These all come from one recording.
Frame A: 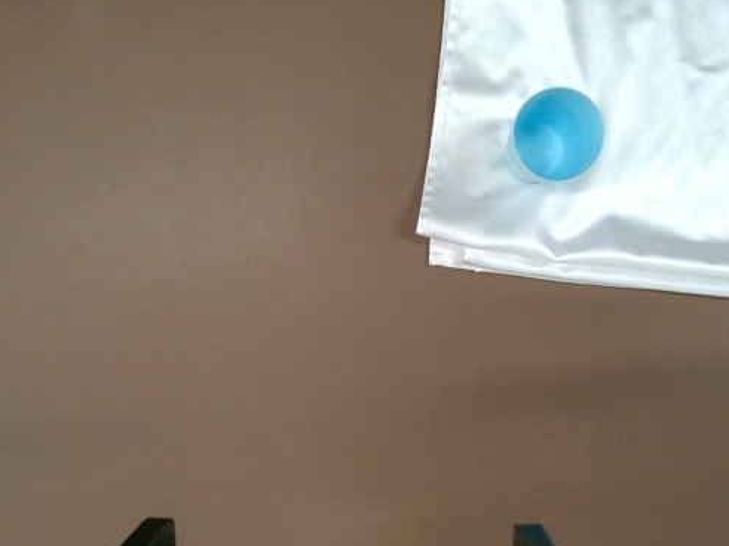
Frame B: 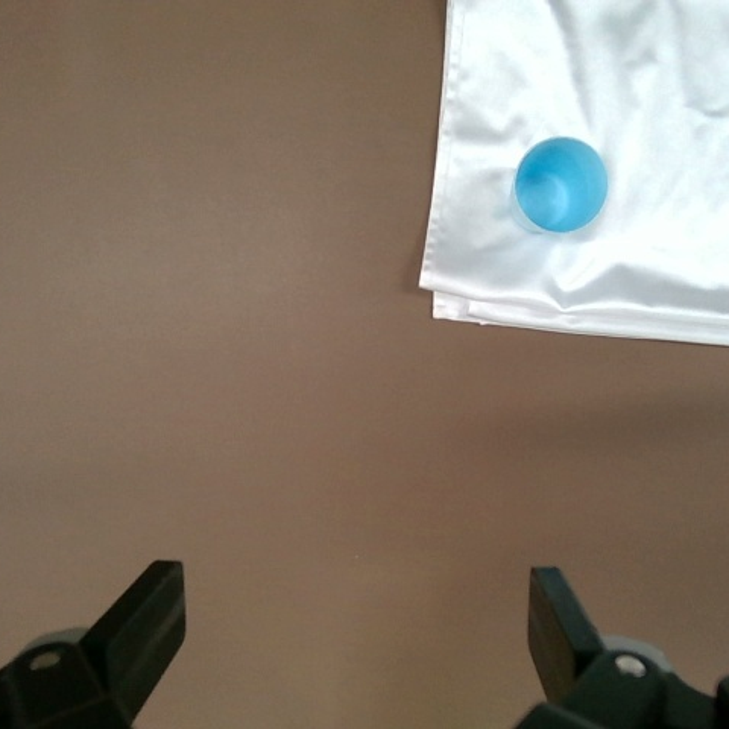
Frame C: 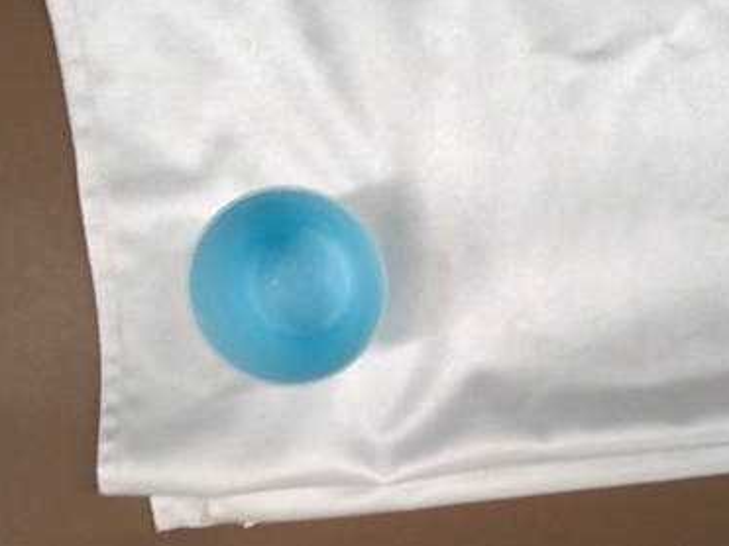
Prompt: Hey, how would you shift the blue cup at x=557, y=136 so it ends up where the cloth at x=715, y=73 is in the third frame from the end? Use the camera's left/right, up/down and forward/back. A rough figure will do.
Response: 17 cm to the right; 8 cm up; 6 cm forward.

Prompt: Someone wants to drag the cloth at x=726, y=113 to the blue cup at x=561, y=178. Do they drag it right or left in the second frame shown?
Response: Left.

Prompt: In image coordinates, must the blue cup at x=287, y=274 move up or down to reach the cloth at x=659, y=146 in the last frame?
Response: Up.

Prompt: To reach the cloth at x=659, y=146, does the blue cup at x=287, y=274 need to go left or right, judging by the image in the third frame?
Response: Right.

